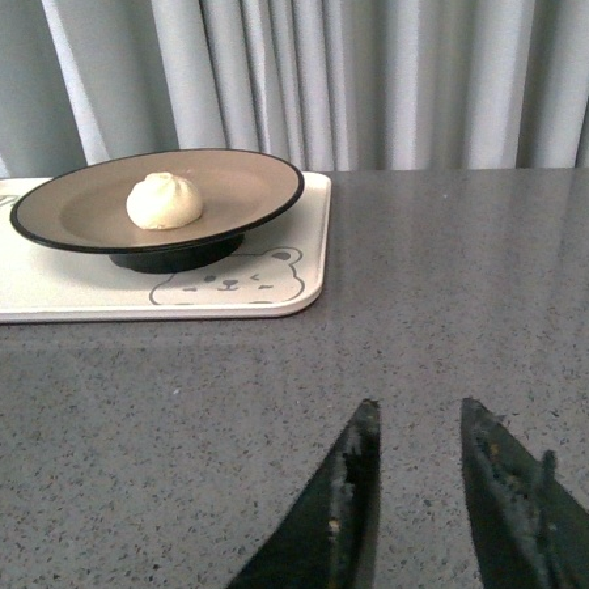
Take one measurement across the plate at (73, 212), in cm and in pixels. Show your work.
Actual size ~ 20.5 cm
Edge pixels: (12, 225), (295, 201)
Apparent size = sqrt((295 - 12)**2 + (225 - 201)**2) = 284 px
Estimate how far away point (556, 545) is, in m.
0.06
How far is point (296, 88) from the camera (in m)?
0.58
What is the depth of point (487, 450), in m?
0.08
